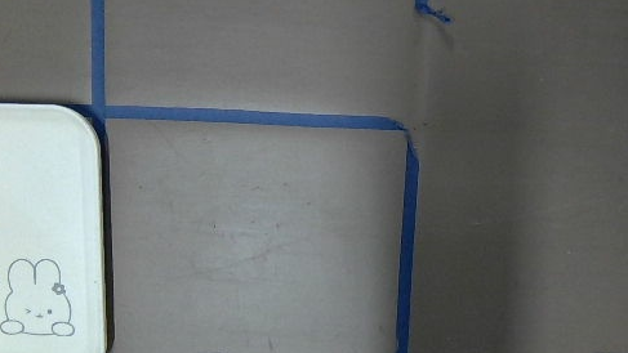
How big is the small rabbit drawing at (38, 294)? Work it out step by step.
Physical size ≈ 6.1 cm
Edge pixels: (37, 333), (39, 260)
Apparent size = √((39 − 37)² + (333 − 260)²) = 73 px
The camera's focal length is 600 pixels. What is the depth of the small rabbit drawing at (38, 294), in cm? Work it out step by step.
Distance from the camera = focal length × physical size / apparent size = 600 × 6.1 / 73 = 50.1 cm
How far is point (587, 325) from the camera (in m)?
0.47
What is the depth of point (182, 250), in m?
0.47
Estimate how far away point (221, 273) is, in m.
0.47
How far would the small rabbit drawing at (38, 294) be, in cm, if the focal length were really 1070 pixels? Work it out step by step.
Distance from the camera = focal length × physical size / apparent size = 1070 × 6.1 / 73 = 89.4 cm
